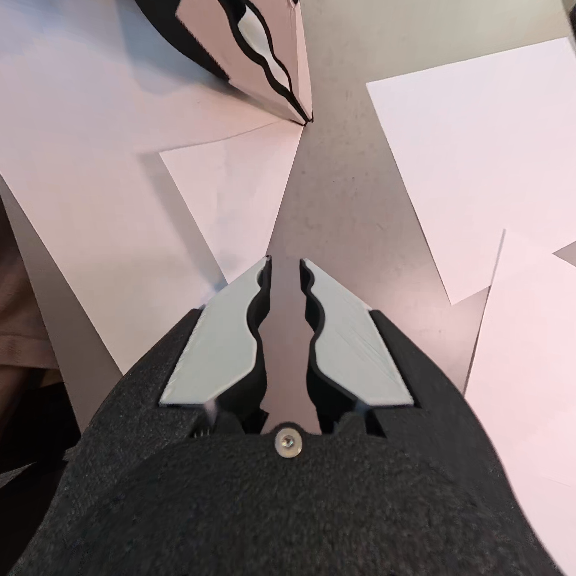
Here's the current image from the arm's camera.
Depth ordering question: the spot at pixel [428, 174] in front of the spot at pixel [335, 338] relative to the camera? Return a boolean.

false

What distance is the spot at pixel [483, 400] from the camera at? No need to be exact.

about 0.23 metres

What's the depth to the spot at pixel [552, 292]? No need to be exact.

about 0.25 metres

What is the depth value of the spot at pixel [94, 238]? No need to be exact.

about 0.16 metres

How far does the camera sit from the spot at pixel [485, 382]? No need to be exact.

about 0.23 metres

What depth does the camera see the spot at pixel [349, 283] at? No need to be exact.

about 0.20 metres

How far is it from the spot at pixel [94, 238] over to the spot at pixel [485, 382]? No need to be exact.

about 0.35 metres

